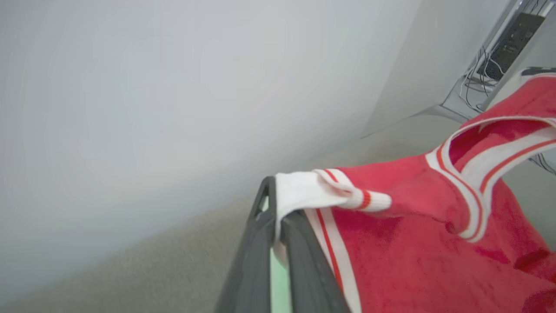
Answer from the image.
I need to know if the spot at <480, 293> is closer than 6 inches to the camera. no
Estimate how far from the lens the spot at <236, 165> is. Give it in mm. 381 millimetres
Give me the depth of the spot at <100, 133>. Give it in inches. 9.3 inches
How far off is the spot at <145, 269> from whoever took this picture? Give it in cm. 21.5 centimetres
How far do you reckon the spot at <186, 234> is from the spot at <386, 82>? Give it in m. 0.510 metres
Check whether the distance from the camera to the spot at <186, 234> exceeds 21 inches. no
